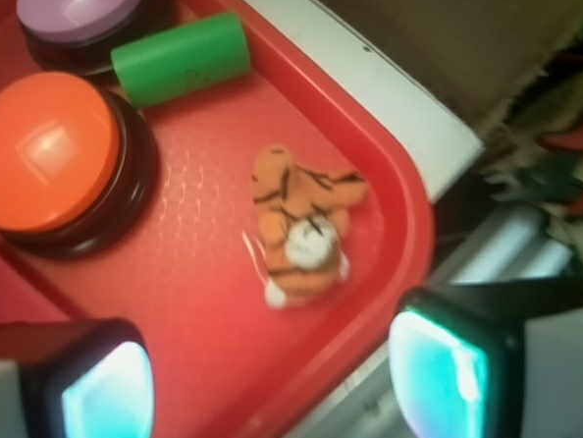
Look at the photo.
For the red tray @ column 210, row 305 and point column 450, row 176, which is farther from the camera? Point column 450, row 176.
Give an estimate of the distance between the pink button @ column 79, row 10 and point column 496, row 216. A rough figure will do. Around 222 mm.
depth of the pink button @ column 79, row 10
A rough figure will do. Around 136 mm.
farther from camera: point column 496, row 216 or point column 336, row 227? Point column 496, row 216.
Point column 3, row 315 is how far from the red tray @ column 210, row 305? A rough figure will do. Around 90 mm.
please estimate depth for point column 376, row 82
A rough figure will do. Around 172 mm.
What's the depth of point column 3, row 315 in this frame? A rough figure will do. Around 124 mm.
